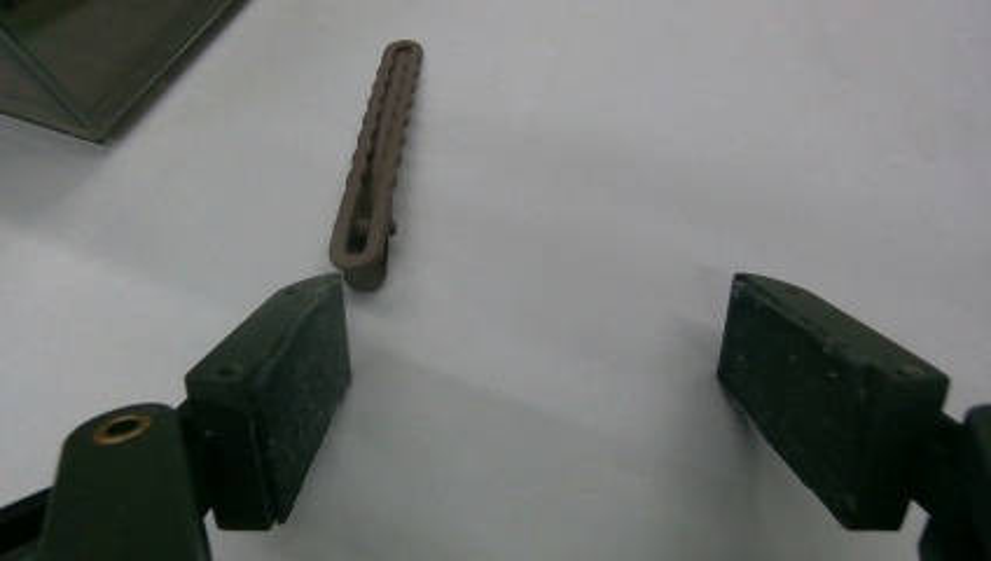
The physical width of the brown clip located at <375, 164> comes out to 1 cm.
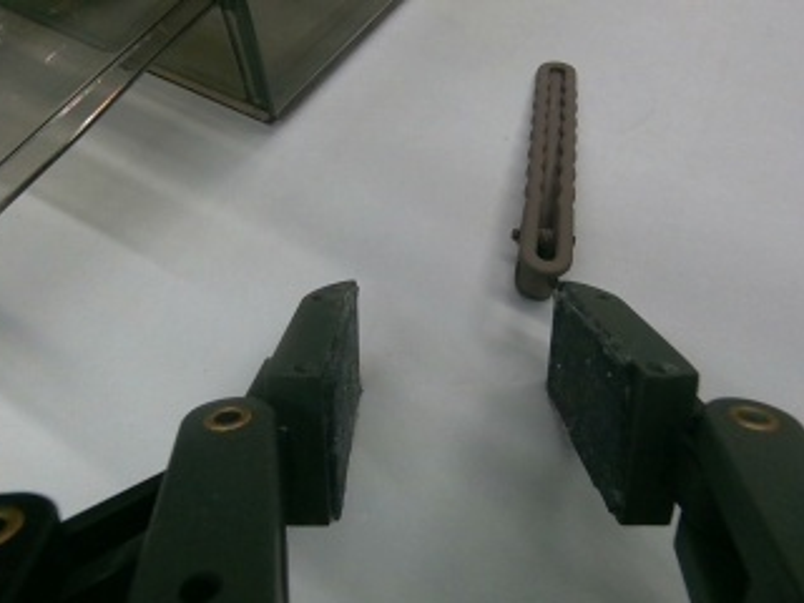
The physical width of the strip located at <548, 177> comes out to 1 cm.
